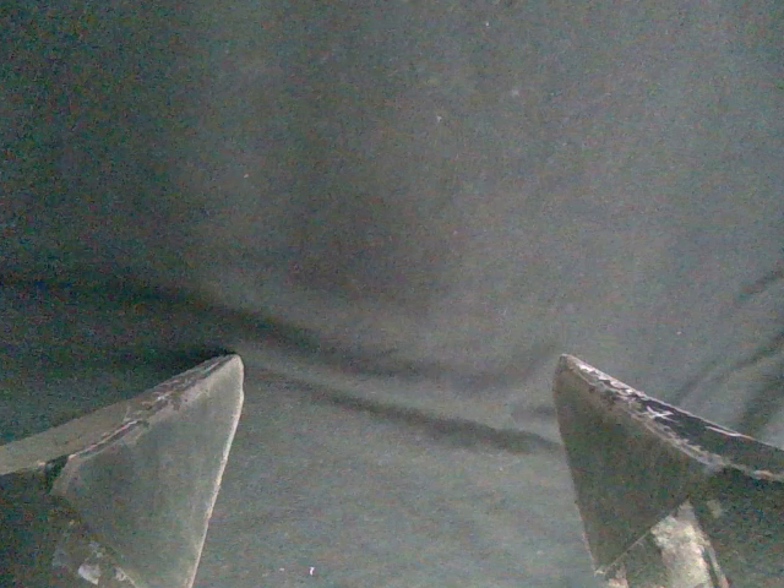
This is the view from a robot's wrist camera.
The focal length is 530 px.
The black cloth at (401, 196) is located 2.0 inches from the end effector's fingertips.
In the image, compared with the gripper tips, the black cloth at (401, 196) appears higher.
